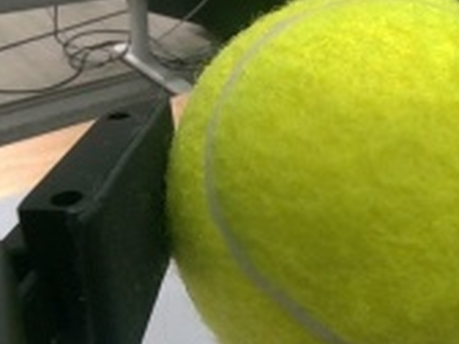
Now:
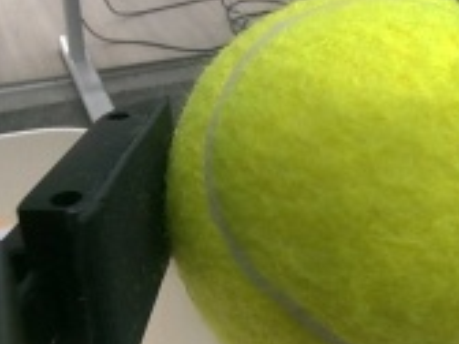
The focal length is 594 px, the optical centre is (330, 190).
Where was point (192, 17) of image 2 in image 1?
[26, 58]
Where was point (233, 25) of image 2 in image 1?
[72, 61]
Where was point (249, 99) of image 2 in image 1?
moved
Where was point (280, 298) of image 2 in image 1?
moved
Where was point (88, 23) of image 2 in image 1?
out of view
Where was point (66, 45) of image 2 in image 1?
out of view
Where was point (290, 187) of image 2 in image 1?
moved
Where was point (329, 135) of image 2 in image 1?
moved
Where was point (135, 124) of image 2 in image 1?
on the gripper
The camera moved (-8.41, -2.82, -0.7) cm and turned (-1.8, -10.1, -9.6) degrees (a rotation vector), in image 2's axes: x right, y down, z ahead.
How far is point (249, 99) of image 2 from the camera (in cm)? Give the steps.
Match in image 1: it moved, so can't triangulate
Depth by eye ≈ 8.7 cm
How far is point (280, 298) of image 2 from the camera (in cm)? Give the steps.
Match in image 1: it moved, so can't triangulate
Depth by eye ≈ 8.7 cm
